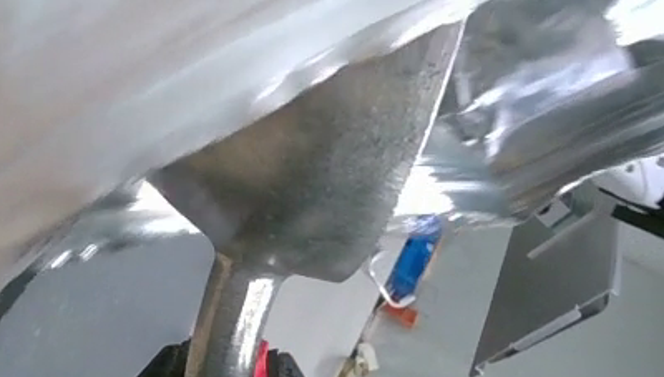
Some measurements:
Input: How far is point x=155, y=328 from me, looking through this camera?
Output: 25.4 inches
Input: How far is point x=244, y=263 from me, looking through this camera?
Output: 4.3 inches
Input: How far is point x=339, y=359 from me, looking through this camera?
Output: 112.5 inches
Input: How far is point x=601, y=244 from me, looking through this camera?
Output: 30.4 inches
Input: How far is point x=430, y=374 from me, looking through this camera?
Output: 125.9 inches
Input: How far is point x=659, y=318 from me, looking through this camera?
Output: 136.7 inches
